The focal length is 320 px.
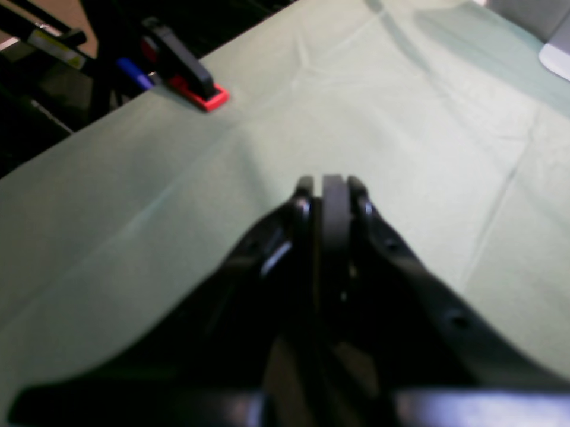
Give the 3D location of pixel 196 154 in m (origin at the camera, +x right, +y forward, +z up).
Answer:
(-0.077, 0.296, 0.052)

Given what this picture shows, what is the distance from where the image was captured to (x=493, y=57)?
39.2 cm

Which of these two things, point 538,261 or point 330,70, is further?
point 330,70

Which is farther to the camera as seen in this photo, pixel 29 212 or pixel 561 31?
pixel 561 31

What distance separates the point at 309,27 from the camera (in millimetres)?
395

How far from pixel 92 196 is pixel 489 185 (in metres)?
0.34

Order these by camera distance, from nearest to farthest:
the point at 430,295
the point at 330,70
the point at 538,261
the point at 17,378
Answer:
the point at 430,295
the point at 17,378
the point at 538,261
the point at 330,70

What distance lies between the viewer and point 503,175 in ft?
0.96

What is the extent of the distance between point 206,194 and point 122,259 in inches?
3.05

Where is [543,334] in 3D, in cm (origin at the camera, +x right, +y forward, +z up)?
(19.5, 22.0, -9.2)

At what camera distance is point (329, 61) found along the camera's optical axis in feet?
1.20

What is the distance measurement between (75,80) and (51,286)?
0.84 m

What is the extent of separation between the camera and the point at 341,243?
0.10 meters

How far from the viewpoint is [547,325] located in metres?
0.22

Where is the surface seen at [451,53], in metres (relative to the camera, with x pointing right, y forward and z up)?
(0.212, 0.390, 0.205)

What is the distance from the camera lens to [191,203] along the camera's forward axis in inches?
10.69

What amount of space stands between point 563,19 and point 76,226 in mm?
612

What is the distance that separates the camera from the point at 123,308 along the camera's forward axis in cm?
22.9

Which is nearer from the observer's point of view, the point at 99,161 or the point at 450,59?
the point at 99,161

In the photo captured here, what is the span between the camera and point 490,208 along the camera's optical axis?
274 mm

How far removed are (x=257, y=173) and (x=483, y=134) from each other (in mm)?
240

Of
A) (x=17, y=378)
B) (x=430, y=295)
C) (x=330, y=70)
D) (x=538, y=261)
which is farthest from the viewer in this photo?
(x=330, y=70)

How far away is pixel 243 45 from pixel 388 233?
0.35m
